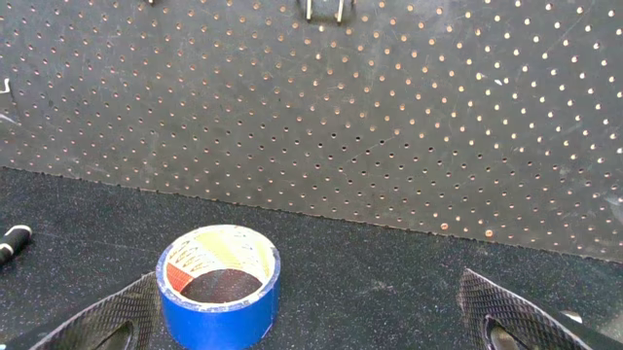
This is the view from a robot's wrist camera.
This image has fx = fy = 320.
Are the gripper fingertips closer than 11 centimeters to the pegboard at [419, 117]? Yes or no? no
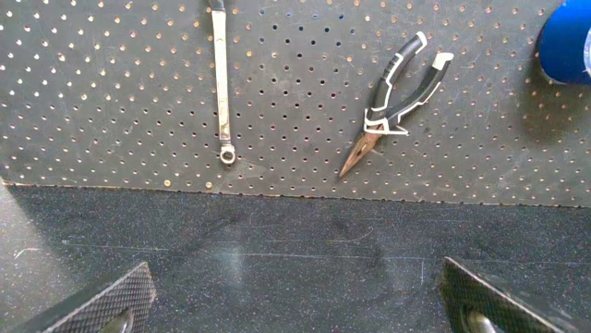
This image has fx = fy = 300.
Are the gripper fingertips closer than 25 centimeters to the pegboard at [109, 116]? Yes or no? no
